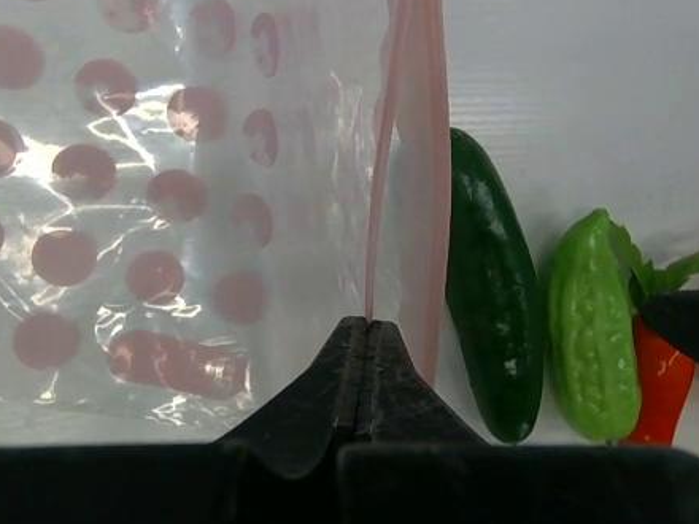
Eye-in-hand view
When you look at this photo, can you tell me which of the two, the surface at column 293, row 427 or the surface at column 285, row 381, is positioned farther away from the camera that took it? The surface at column 285, row 381
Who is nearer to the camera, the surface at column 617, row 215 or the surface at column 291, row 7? The surface at column 291, row 7
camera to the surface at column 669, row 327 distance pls 19.2 centimeters
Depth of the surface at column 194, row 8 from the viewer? 29.5 centimeters
